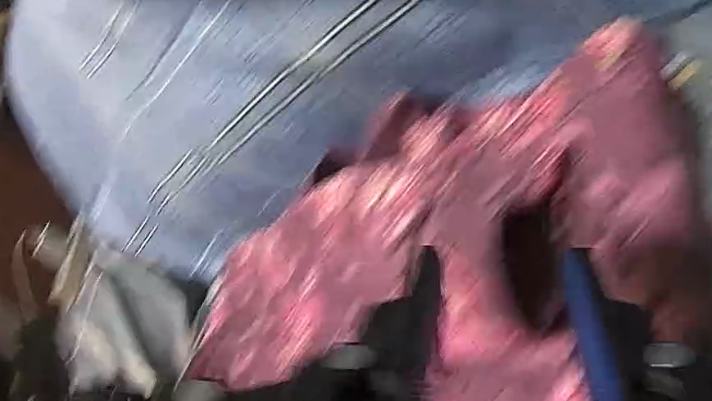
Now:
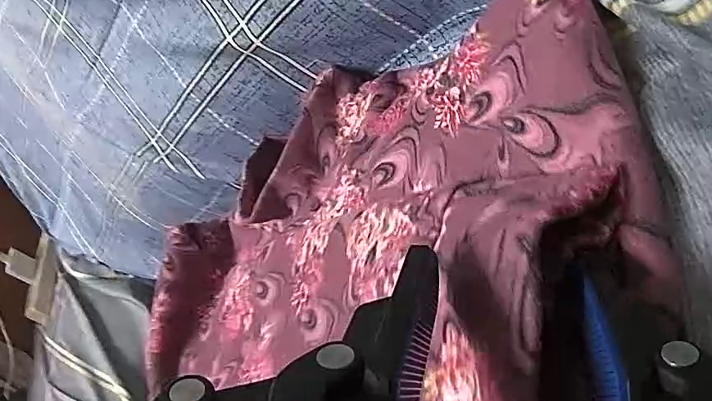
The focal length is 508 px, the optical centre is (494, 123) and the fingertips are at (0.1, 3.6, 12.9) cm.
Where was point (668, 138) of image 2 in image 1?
out of view
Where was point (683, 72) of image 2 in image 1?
out of view
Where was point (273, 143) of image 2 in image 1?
[336, 157]
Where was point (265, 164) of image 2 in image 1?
[327, 176]
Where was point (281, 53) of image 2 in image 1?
[354, 77]
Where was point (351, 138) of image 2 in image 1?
[419, 161]
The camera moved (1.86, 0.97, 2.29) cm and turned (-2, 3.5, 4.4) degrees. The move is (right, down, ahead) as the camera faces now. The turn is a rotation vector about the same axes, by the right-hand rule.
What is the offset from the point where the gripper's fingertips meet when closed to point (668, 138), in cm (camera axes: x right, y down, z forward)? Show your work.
Same point in image 1: out of view, so can't triangulate
Estimated depth ≈ 13.9 cm
Right of the camera ≈ 5.0 cm
Down from the camera ≈ 0.4 cm
From the fingertips = (right, down, depth) - fingertips = (5.0, 0.4, 13.9) - (0.1, 3.6, 12.9) = (4.9, -3.2, 1.0) cm
Between the fingers? no
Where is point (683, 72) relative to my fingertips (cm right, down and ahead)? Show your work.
Same point in image 1: out of view, so can't triangulate
Estimated depth ≈ 14.8 cm
Right of the camera ≈ 5.8 cm
Down from the camera ≈ -1.6 cm
From the fingertips = (right, down, depth) - fingertips = (5.8, -1.6, 14.8) - (0.1, 3.6, 12.9) = (5.7, -5.2, 1.9) cm
Between the fingers? no
